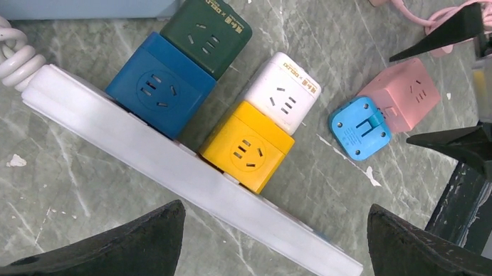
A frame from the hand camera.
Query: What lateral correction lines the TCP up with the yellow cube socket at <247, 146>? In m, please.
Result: left 0.029 m
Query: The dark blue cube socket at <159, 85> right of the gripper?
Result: nope
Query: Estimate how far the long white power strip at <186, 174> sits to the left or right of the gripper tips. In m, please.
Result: left 0.069 m
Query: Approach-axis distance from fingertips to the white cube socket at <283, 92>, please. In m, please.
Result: about 0.151 m
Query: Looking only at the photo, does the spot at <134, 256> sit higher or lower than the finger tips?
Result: lower
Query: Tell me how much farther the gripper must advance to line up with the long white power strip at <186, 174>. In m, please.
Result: about 0.061 m
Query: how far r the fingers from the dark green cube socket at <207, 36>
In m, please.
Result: about 0.172 m
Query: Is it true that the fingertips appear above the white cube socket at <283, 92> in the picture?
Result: nope
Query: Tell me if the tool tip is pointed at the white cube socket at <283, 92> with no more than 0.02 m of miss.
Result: nope
